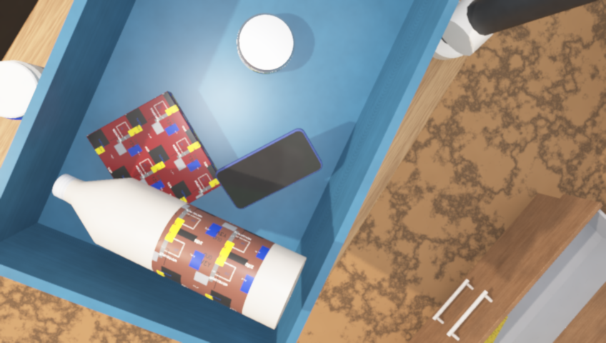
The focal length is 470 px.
How far back from the lens is the box located at (157, 150)? Measure in cm. A rough figure will do. Leave out the unit.
67

Compare the depth of the point at (93, 55) and the bottle located at (186, 244); which is closer to the camera?
bottle located at (186, 244)

Find the distance between the point at (35, 260) and the camera. Measure in cm. A rough figure will do. Leave out the unit.
58

Find the depth of the point at (281, 204). Measure in cm. A rough figure will do. Leave out the unit.
74

Camera distance of the phone located at (269, 168)? Measure in cm. A rough figure will do. Leave out the unit.
67

At what distance from the camera does the point at (146, 282) appear? Measure in cm. A rough figure will do. Leave out the unit.
66

What depth does the camera see the can located at (266, 43) at? Measure in cm. A rough figure will do. Leave out the unit.
68

